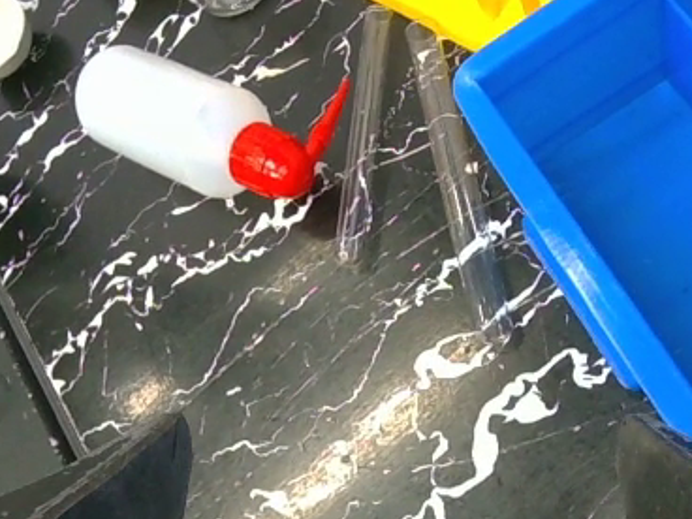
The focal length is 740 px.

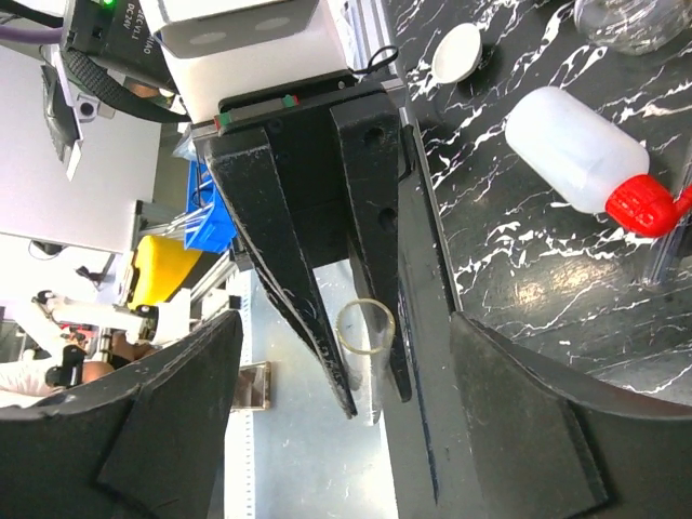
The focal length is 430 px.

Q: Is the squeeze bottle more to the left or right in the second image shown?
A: right
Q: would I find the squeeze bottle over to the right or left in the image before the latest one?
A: left
